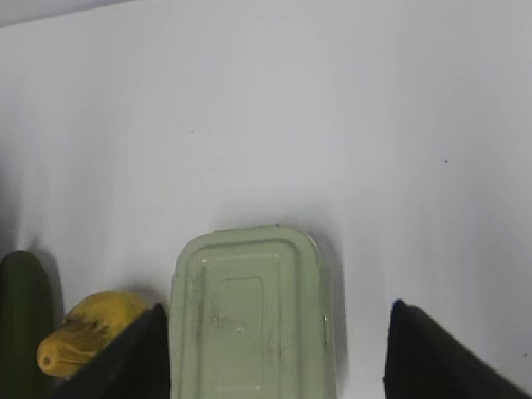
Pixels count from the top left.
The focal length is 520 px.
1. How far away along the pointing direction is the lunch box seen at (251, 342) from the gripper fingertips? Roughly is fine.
approximately 0.16 m
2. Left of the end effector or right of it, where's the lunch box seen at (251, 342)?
left
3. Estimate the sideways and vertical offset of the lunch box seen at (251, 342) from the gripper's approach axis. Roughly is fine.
0.01 m left / 0.12 m down
